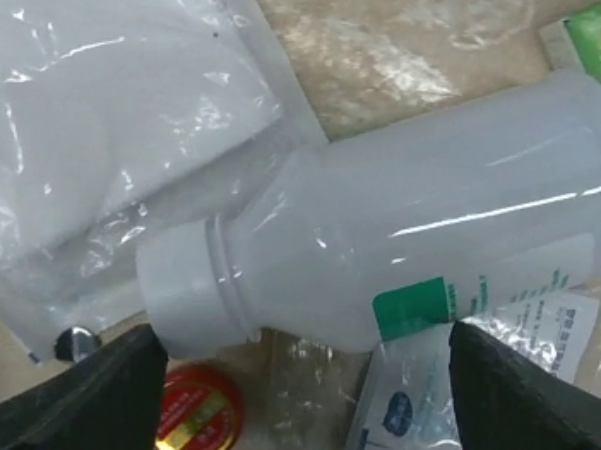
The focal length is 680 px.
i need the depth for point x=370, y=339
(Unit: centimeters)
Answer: It's about 13.5 cm away.
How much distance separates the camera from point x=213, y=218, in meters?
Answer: 0.137 m from the camera.
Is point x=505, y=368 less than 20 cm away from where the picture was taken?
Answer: yep
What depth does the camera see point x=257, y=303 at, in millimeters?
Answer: Somewhere near 132 mm.
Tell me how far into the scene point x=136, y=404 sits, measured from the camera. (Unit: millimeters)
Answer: The depth is 123 mm.
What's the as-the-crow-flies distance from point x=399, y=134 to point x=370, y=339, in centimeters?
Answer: Just about 4.2 cm.
